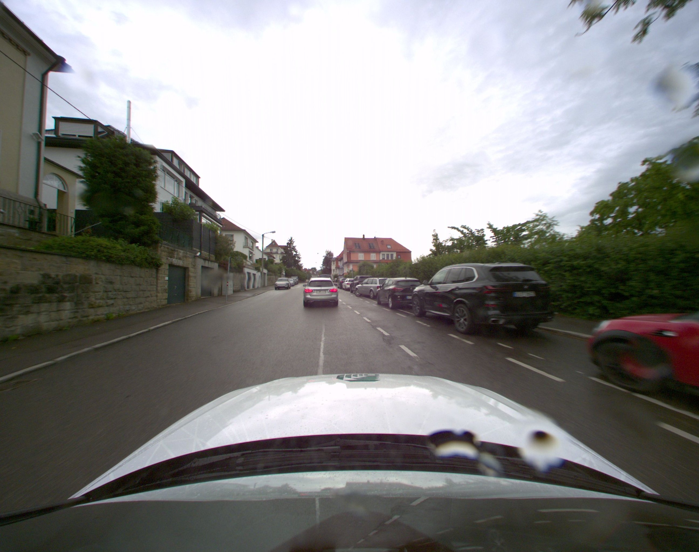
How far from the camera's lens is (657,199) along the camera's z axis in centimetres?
1477

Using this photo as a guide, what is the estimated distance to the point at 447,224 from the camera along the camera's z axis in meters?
19.7

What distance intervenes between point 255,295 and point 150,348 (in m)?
17.9

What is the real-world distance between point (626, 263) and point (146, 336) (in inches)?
506

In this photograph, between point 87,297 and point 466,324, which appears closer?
point 466,324

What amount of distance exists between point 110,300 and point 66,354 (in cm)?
540

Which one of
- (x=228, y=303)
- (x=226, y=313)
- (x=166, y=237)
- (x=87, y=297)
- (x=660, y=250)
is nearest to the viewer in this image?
(x=660, y=250)

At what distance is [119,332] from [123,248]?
4.61m

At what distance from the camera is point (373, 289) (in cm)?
1781

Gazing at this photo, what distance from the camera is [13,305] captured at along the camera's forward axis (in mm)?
6577

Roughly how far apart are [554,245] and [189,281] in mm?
18599

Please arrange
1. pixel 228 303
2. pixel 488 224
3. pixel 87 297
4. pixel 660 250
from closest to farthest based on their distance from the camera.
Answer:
pixel 660 250 < pixel 87 297 < pixel 228 303 < pixel 488 224

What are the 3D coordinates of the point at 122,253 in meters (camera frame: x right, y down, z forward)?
(-9.00, -0.79, 10.15)

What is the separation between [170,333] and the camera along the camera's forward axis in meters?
7.51

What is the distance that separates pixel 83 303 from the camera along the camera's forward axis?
28.2 ft

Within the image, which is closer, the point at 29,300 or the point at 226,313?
the point at 29,300

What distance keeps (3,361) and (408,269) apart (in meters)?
19.8

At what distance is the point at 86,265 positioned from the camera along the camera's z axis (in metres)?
8.82

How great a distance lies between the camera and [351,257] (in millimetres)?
70518

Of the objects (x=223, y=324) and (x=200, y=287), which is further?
(x=200, y=287)

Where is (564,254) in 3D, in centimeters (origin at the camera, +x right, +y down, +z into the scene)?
(640, -61, 795)

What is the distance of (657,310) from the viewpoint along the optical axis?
3.38 meters

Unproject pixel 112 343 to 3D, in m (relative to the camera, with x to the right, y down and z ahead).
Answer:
(-5.98, 1.69, 6.46)
